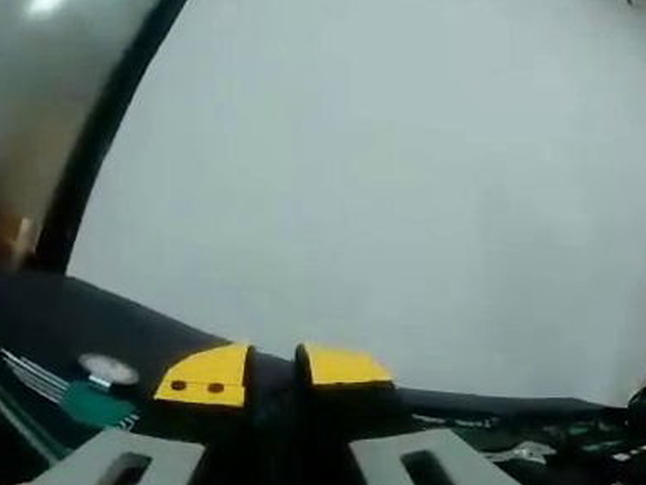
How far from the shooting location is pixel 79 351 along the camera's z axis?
0.267m

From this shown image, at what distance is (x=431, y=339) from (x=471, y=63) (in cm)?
62.0

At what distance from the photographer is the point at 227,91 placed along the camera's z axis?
0.677 metres

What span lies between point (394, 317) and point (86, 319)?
1.675 feet

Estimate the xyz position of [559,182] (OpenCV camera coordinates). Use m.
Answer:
(0.564, -0.112, 0.698)

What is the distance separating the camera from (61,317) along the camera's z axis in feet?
1.075

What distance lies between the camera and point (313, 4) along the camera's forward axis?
0.715 metres

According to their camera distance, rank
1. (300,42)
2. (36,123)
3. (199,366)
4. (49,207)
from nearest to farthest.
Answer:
(199,366) → (36,123) → (49,207) → (300,42)

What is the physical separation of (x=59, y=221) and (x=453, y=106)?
0.884 metres

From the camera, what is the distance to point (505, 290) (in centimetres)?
66.8

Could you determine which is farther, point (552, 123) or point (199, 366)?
point (552, 123)

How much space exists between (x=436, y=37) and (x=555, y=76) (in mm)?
372

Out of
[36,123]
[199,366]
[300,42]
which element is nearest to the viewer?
[199,366]

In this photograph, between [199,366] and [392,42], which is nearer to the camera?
[199,366]

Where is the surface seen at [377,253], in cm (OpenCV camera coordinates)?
(10.2, 2.2, 66.2)

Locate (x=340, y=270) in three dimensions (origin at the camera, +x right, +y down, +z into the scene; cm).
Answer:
(3.3, 5.1, 65.5)

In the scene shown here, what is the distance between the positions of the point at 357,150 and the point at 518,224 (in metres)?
0.385

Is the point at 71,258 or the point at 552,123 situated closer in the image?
the point at 71,258

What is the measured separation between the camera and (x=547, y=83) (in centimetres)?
73.3

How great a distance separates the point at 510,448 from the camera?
25.5 cm

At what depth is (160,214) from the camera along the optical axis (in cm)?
64.1

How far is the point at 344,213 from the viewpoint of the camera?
26.21 inches

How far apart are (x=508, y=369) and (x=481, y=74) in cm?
65.8
